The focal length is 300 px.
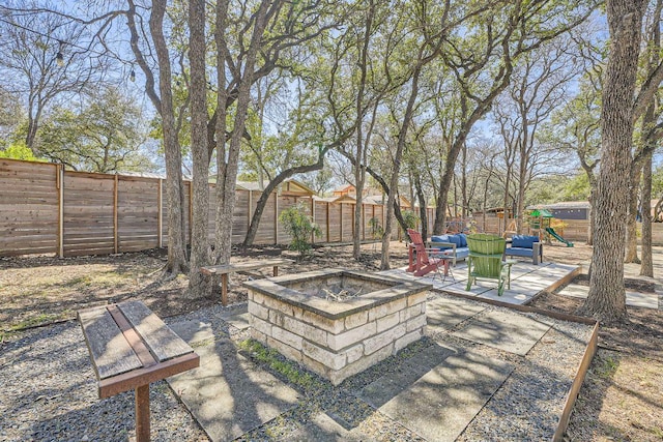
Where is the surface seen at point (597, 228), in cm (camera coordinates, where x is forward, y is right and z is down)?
(389, 349, 10)

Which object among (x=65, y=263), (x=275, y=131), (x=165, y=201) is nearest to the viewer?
(x=65, y=263)

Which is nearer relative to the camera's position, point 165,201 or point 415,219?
point 165,201

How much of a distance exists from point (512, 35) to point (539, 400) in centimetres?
819

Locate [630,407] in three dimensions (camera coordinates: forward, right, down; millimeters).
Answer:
(2150, 2165, 1351)

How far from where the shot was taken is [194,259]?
4.41 meters

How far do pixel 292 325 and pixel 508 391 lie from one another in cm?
171

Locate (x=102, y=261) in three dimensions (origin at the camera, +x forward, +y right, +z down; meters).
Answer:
(6.65, -5.14, 0.91)

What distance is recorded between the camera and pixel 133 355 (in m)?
1.62

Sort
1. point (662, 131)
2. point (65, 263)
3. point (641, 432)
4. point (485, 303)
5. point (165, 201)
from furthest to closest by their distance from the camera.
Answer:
point (165, 201)
point (65, 263)
point (662, 131)
point (485, 303)
point (641, 432)

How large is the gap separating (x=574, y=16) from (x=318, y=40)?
6176 mm

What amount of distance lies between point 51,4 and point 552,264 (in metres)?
12.6

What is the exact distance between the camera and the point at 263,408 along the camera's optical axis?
1950 millimetres

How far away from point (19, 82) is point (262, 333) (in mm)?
11605

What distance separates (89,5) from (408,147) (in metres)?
8.90

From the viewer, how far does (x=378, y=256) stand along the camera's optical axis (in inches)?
369

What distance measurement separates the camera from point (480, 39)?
7.65 m

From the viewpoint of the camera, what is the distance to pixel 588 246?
13734mm

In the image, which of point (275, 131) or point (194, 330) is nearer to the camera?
point (194, 330)

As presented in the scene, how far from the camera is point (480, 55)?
25.7ft

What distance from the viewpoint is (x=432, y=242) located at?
25.0ft

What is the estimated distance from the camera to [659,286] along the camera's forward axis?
19.2ft

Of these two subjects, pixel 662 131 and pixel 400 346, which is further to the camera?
pixel 662 131
